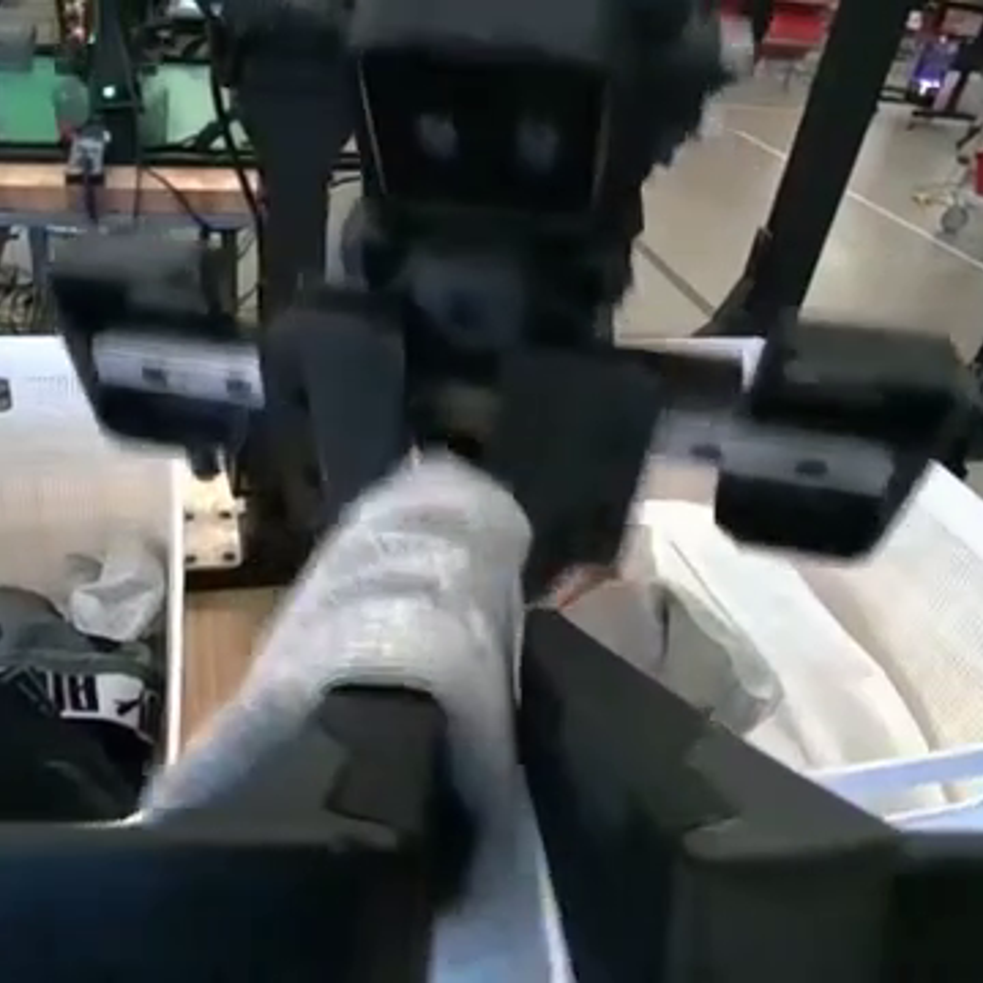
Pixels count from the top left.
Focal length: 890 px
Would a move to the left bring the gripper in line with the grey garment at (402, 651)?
Yes.
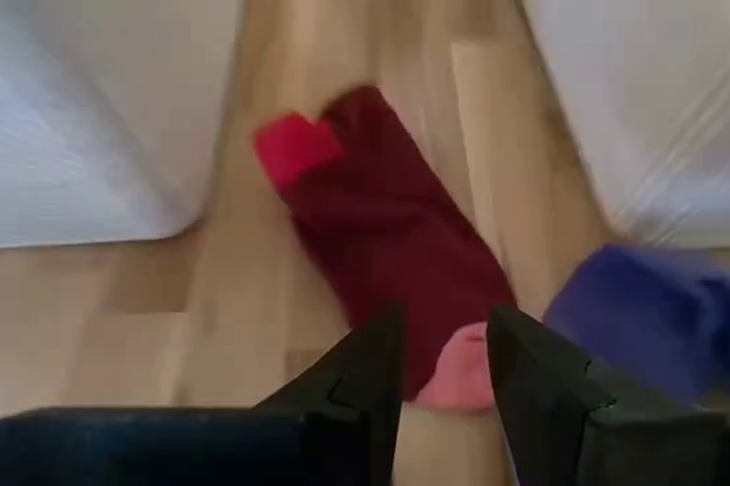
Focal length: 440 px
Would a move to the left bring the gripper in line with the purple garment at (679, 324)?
No.
